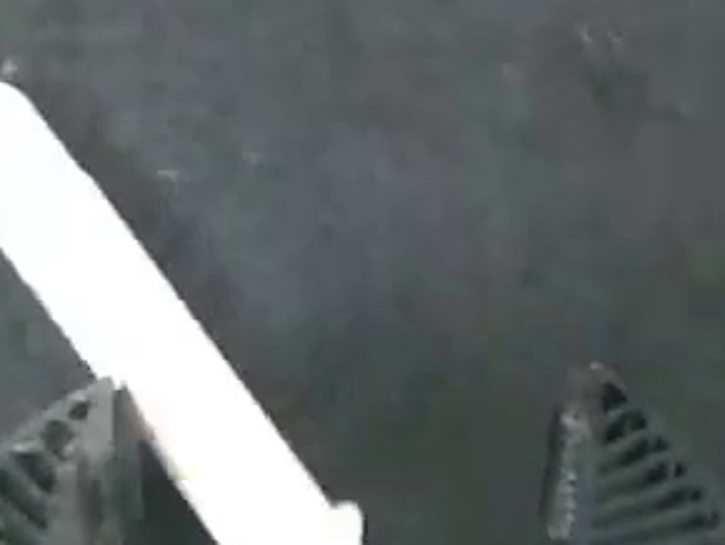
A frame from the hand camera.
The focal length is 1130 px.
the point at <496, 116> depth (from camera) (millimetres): 138
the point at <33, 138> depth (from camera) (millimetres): 123
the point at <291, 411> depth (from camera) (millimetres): 134
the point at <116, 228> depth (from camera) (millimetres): 125
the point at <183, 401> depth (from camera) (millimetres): 120
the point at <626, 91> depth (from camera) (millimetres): 140
